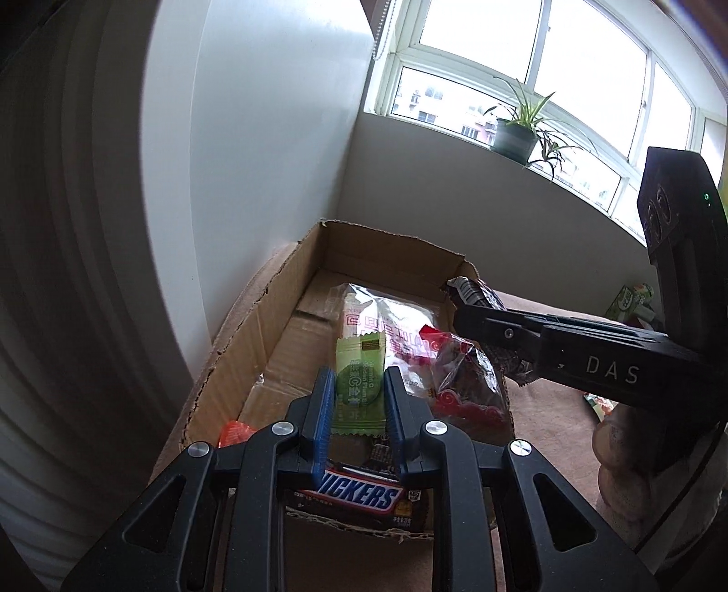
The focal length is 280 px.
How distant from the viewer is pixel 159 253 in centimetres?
10.4

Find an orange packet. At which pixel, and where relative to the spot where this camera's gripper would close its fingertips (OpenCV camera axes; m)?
[235,432], offset (-0.073, 0.042, 0.012)

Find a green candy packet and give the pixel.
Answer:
(358, 382)

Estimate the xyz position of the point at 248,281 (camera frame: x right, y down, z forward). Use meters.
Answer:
(-0.105, -0.020, 0.251)

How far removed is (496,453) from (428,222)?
0.732 metres

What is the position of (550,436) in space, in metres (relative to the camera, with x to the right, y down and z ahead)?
(0.186, 0.129, 0.201)

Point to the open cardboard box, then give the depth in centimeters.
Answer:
(255, 328), 17.5 centimeters

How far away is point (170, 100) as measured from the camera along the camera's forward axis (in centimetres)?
7.2

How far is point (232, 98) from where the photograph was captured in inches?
4.86

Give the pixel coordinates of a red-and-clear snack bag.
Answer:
[464,377]

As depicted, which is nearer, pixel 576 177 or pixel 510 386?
pixel 510 386

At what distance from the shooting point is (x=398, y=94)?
1.125 metres

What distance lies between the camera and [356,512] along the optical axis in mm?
119

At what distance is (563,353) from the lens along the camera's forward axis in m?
0.078

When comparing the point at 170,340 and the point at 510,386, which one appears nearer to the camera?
the point at 170,340

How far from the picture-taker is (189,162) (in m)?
0.106

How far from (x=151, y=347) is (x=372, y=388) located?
0.470ft

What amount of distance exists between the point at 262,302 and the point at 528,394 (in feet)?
0.861

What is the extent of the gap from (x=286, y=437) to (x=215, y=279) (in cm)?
14.8

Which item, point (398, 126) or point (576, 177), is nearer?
point (398, 126)

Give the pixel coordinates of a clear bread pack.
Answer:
(386, 319)

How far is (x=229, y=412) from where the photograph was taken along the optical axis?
0.492 feet
